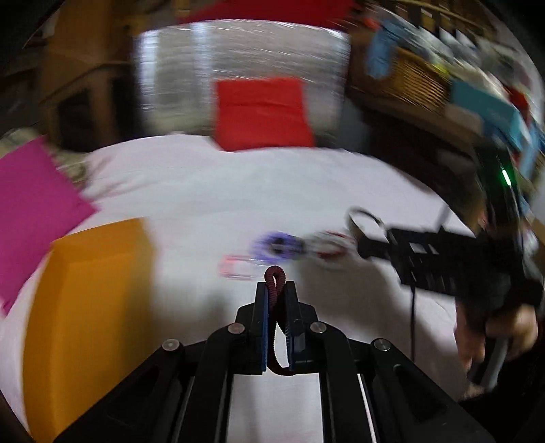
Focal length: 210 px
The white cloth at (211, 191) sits 44.5 centimeters from the camera.
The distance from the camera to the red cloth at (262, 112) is 74.4 centimeters.
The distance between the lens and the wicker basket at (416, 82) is 44.8 centimeters.
